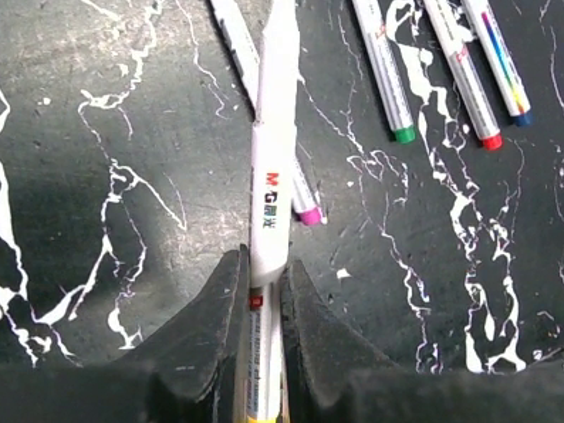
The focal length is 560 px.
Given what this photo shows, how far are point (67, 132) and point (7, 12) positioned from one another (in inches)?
1.89

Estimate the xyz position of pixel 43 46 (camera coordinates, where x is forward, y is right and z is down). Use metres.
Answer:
(0.205, -0.089, -0.062)

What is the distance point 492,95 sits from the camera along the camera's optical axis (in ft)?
0.95

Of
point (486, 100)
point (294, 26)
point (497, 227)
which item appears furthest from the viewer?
point (497, 227)

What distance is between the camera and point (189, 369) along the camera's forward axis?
76 mm

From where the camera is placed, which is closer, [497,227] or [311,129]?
[311,129]

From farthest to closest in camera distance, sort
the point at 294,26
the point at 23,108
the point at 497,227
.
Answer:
the point at 497,227, the point at 23,108, the point at 294,26

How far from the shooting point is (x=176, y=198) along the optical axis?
232 mm

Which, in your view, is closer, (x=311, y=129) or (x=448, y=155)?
(x=311, y=129)

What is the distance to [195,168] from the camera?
0.766ft

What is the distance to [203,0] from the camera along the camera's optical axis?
0.739 feet

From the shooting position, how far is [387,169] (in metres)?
0.27

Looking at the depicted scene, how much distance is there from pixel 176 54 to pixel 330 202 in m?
0.10

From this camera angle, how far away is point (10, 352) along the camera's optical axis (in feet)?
0.71

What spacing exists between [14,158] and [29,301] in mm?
56

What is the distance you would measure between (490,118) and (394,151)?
54mm

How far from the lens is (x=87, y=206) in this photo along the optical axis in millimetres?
219

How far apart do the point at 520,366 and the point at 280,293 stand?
0.25 metres

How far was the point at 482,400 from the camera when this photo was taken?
33mm

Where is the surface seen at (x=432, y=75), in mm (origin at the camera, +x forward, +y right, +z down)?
(273, 74, -67)

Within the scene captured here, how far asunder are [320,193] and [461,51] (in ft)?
0.32

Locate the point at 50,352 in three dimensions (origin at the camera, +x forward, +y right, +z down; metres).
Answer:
(0.221, -0.092, 0.056)
